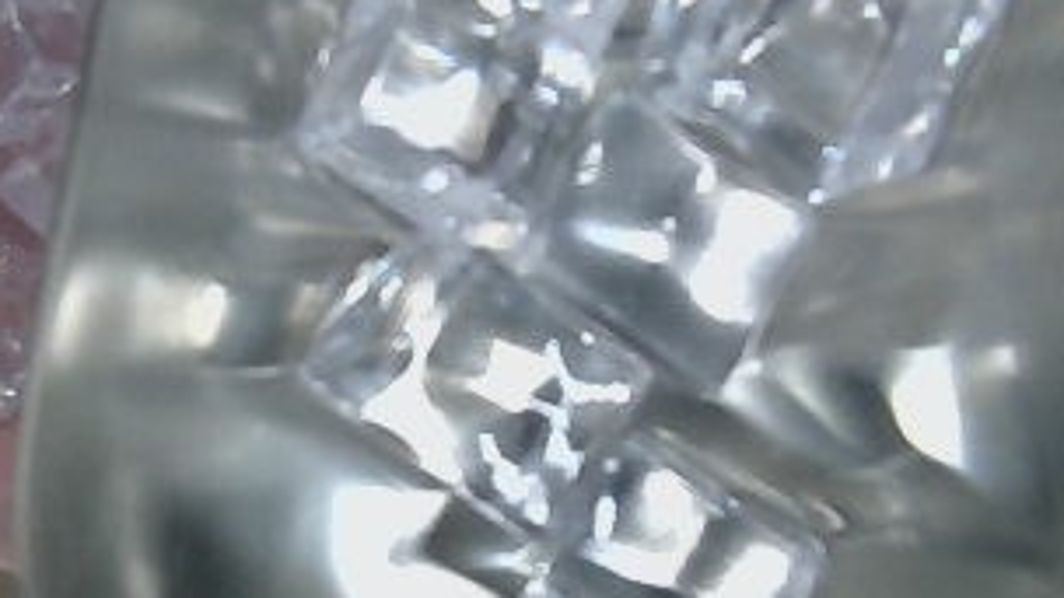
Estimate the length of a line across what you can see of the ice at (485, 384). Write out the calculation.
Physical size ≈ 2.9 cm
Opposite edges: (343, 296), (595, 453)
Size in the image = √((595 - 343)² + (453 - 296)²) = 297 px
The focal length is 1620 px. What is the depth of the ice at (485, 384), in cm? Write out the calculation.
Depth = focal length · physical size / size in the image = 1620 · 2.9 / 297 = 15.8 cm
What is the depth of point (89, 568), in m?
0.141
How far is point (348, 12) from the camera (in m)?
0.166
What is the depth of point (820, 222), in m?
0.159
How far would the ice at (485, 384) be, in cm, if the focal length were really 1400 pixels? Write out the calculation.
Depth = focal length · physical size / size in the image = 1400 · 2.9 / 297 = 13.7 cm
